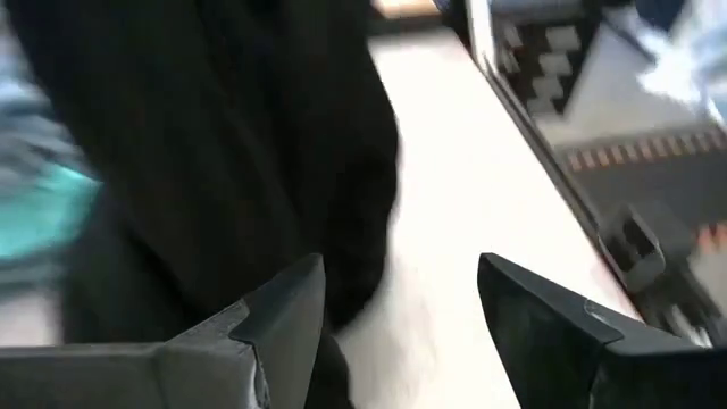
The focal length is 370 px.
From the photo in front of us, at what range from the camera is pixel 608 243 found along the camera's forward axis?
0.283m

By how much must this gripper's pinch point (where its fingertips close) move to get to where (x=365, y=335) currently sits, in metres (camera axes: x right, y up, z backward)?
(-0.011, -0.075, -0.162)

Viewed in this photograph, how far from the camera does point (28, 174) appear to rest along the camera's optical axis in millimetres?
253

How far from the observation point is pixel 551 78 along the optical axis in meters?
0.621

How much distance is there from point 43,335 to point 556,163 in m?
0.473

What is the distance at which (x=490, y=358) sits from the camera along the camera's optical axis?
0.833 feet

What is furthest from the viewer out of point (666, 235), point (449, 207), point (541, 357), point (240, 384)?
point (449, 207)

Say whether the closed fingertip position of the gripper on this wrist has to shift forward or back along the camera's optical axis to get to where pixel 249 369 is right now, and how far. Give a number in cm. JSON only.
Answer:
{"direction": "back", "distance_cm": 5.3}

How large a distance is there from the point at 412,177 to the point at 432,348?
175 mm

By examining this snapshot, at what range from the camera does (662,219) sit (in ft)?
0.822

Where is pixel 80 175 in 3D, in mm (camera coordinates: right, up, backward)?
(-210, 24, -266)

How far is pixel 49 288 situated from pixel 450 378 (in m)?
0.329

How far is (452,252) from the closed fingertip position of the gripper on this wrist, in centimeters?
21.4

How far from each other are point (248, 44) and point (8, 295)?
323mm

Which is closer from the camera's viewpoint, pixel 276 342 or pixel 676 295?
pixel 276 342

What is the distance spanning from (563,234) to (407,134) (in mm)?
199

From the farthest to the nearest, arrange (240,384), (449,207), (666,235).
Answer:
(449,207)
(666,235)
(240,384)

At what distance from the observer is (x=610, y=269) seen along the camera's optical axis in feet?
0.938

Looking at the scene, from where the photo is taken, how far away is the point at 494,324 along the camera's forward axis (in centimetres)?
9.4

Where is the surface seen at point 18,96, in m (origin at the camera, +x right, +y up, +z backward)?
(-0.225, 0.073, -0.236)

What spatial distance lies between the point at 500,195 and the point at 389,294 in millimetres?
149

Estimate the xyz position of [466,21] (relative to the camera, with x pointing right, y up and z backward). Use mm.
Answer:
(145, 273, -533)

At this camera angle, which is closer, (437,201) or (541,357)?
(541,357)

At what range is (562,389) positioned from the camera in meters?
0.067

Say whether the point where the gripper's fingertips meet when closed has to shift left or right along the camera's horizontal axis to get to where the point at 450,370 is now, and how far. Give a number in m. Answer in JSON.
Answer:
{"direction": "right", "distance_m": 0.047}

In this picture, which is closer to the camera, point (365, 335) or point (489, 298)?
point (489, 298)

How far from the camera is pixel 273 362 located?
0.066 metres
